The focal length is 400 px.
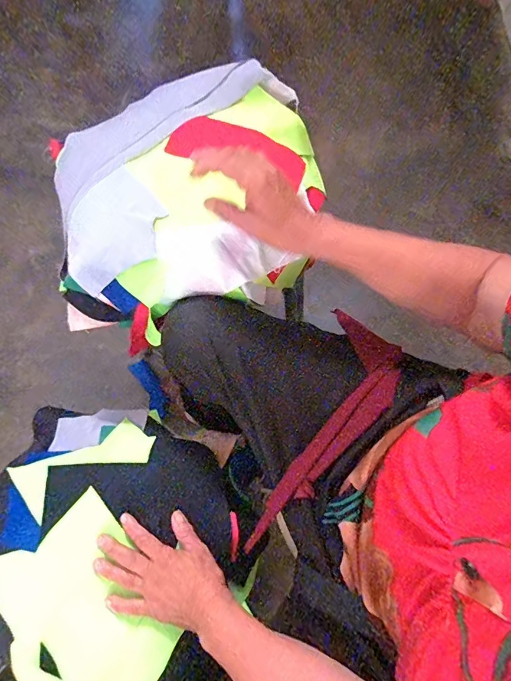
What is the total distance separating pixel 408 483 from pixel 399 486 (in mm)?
11

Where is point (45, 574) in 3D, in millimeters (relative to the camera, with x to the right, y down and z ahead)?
(-252, 281, 482)

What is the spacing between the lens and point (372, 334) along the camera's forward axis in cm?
49.2

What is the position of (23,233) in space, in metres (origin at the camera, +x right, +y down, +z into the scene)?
(-0.563, -0.259, 0.974)

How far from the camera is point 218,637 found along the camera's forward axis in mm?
417

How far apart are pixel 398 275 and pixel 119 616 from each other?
50.5 centimetres

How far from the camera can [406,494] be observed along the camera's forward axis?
303 millimetres

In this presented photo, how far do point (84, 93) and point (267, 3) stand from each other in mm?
588

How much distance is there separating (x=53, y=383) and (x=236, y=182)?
2.289ft

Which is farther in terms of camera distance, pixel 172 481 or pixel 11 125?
pixel 11 125

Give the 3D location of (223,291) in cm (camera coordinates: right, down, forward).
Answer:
(-3.9, -5.9, 48.7)

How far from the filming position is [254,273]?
480mm

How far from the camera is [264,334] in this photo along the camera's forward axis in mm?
546

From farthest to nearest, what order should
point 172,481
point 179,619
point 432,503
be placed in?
point 172,481, point 179,619, point 432,503

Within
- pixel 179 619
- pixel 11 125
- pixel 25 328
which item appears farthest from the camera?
pixel 11 125

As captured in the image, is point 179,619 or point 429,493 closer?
point 429,493

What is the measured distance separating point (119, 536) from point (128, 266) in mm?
326

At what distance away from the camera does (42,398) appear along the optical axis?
0.874m

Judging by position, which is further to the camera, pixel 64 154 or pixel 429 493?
pixel 64 154

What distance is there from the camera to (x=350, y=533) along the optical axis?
0.397 metres

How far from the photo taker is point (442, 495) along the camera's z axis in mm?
270

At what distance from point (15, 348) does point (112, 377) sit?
0.756 ft

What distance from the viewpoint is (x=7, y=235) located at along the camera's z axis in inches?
38.53
